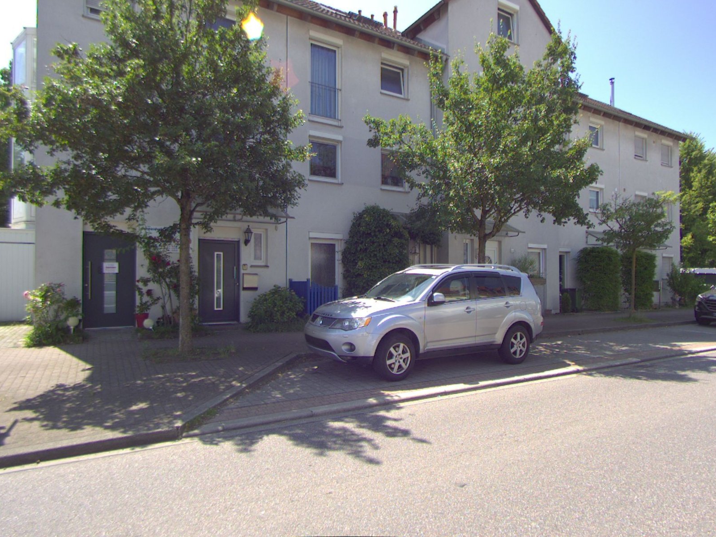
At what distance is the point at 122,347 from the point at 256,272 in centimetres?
437

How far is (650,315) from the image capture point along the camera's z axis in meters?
15.0

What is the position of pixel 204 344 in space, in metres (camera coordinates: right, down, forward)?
(-2.79, 1.32, 7.95)

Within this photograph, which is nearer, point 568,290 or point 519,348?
point 519,348

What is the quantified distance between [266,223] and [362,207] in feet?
9.28

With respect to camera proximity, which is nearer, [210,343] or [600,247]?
[210,343]

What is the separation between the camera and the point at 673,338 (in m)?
10.8

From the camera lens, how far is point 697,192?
123 feet

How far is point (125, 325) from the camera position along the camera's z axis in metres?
9.87

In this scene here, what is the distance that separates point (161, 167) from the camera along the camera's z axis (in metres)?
5.89

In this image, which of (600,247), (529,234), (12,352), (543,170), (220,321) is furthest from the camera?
(600,247)

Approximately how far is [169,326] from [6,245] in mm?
6210

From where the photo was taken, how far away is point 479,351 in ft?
28.7

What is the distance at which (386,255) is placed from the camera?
39.1ft

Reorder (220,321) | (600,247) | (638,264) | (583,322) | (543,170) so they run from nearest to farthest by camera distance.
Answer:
(543,170) → (220,321) → (583,322) → (600,247) → (638,264)

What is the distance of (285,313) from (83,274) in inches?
177

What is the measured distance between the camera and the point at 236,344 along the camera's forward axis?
8065 mm

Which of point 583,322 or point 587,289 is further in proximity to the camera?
point 587,289

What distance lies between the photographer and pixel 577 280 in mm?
18627

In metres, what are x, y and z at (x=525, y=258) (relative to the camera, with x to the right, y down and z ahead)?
(5.77, -0.32, 15.32)

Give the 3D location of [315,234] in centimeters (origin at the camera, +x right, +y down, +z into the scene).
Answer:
(-120, -92, 1243)

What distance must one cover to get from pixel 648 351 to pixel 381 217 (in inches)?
265

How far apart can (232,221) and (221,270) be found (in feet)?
4.06
